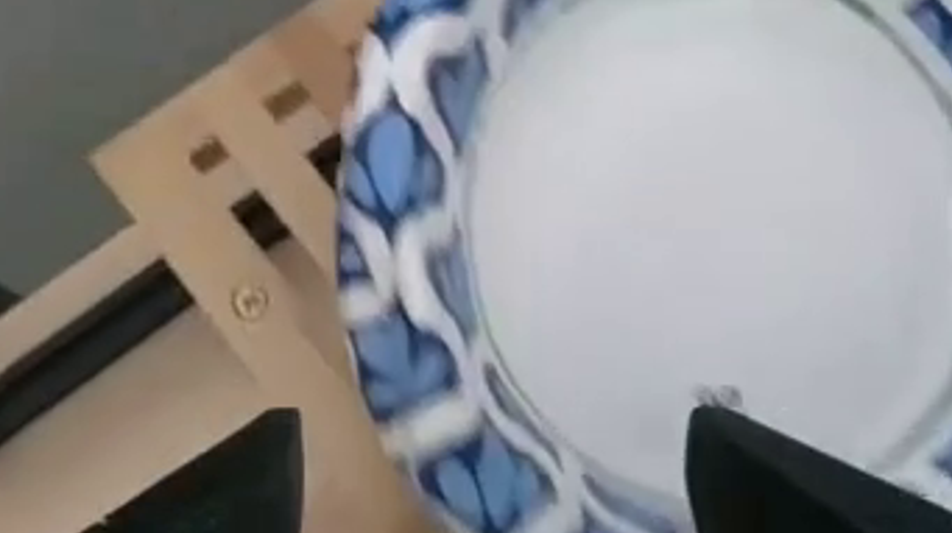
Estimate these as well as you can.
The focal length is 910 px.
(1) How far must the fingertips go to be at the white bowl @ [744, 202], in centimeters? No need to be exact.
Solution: Approximately 15 cm
